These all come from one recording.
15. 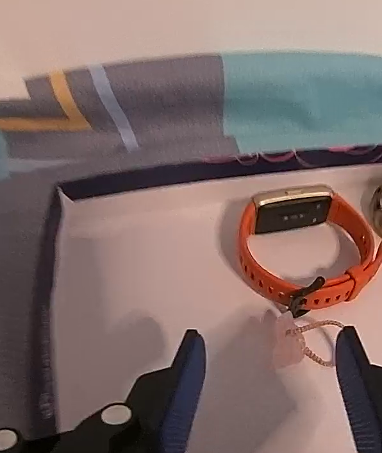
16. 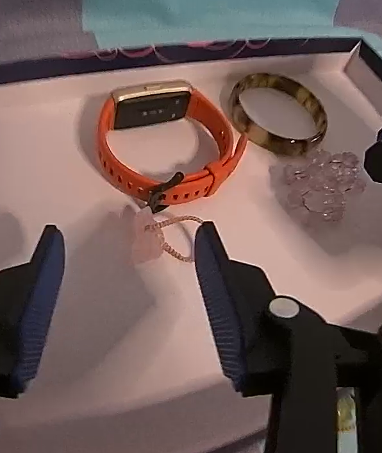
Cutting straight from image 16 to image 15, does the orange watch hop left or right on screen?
right
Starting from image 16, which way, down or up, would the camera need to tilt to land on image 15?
up
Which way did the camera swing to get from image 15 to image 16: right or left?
right
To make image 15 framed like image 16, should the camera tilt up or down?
down
